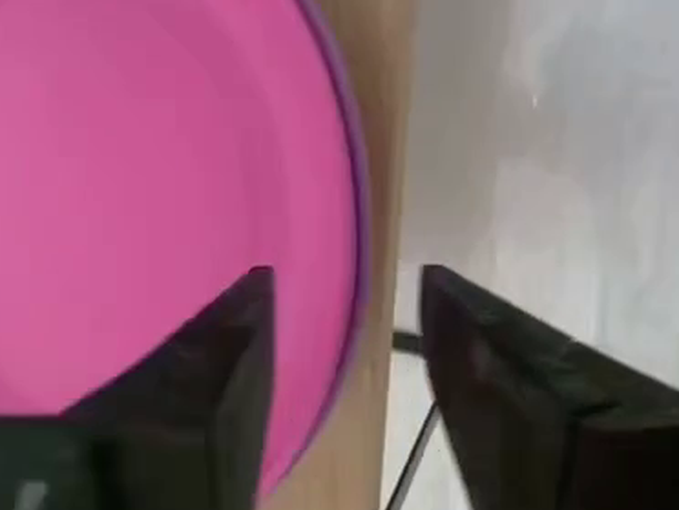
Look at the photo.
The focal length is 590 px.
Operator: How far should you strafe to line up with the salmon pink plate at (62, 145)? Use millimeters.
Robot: Looks like 84 millimeters left.
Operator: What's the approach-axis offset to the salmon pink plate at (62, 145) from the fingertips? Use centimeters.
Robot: The salmon pink plate at (62, 145) is 8.4 centimeters ahead.
